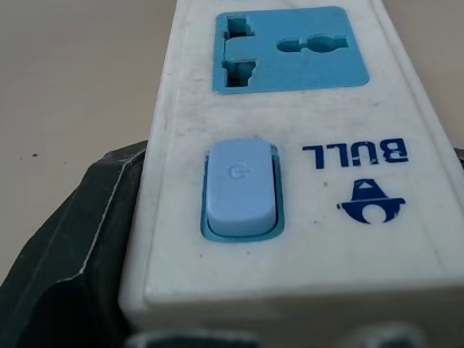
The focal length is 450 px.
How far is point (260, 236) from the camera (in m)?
0.065
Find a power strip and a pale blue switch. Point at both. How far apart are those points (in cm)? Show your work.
Power strip: pixel (309, 215), depth ≈ 6.7 cm
Pale blue switch: pixel (241, 181), depth ≈ 6.9 cm
Gap in the image plane ≈ 1.1 cm
Depth gap = 6.9 - 6.7 = 0.2 cm
Distance = √(gap in the image plane² + depth gap²) = √(1.1² + 0.2²) = 1.1 cm
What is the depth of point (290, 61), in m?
0.097
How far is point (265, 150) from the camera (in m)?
0.074
